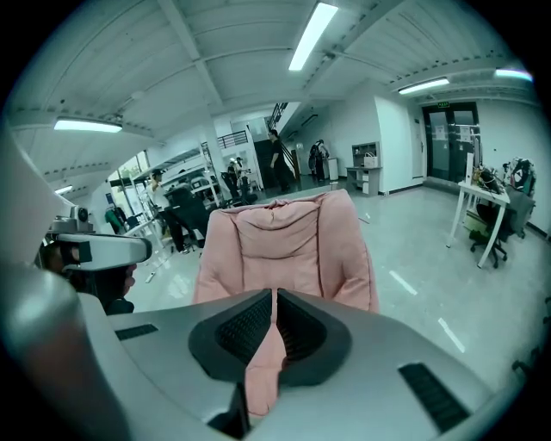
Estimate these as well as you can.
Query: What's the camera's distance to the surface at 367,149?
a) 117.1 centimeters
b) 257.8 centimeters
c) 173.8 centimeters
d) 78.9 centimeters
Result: b
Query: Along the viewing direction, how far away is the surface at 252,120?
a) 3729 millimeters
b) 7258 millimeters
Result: a
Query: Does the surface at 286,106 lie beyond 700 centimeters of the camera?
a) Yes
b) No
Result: b
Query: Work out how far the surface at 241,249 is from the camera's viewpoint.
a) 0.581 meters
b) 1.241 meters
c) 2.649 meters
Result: a
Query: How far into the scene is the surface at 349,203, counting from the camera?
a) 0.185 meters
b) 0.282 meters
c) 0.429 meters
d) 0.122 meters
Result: c
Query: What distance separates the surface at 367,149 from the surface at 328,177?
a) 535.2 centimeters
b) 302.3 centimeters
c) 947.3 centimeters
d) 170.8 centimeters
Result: d
